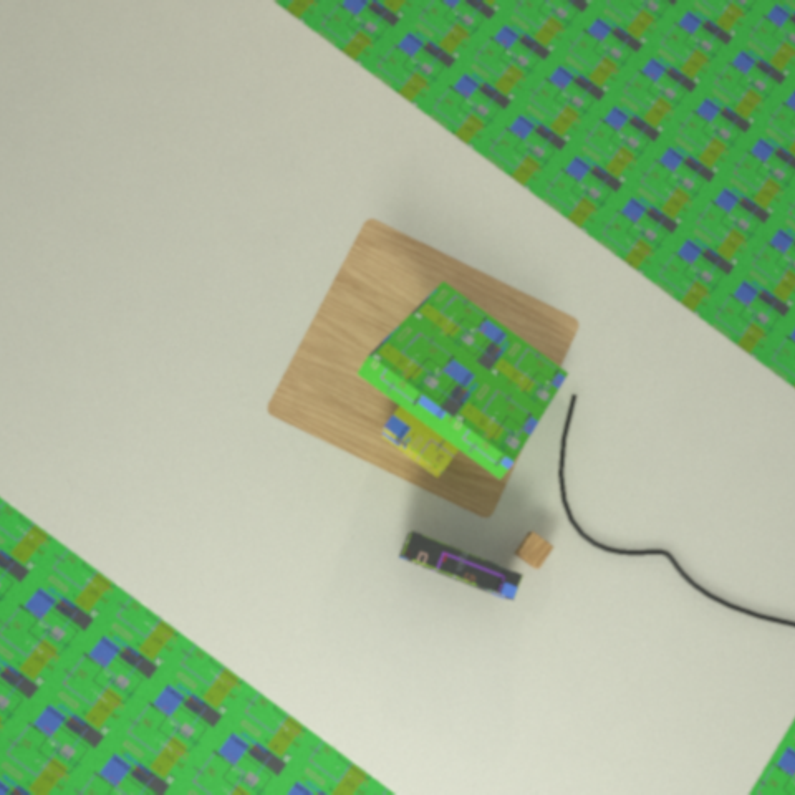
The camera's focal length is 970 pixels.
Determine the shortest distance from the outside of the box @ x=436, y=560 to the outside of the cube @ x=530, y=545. 0.8 inches
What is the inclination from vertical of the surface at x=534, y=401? 49°
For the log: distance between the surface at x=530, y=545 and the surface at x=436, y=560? 4.5 inches
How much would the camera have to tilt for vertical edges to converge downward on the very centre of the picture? 10°
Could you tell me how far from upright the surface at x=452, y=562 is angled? 90°
